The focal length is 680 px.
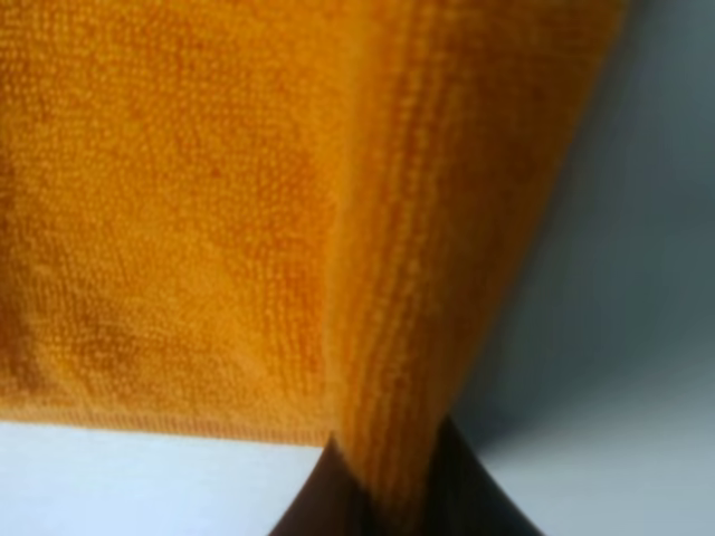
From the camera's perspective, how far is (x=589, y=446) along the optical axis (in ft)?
0.382

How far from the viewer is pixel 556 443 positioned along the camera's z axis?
4.63 inches

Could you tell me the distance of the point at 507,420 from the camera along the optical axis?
0.380 feet

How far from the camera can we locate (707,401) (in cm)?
10.7

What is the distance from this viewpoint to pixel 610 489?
0.121m

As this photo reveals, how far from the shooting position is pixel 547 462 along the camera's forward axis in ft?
0.394

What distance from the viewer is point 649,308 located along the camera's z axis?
0.329ft

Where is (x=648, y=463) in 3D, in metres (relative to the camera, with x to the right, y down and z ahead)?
(0.049, 0.034, 0.116)

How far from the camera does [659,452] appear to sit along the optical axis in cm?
11.4

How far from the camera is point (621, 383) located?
10.8 cm
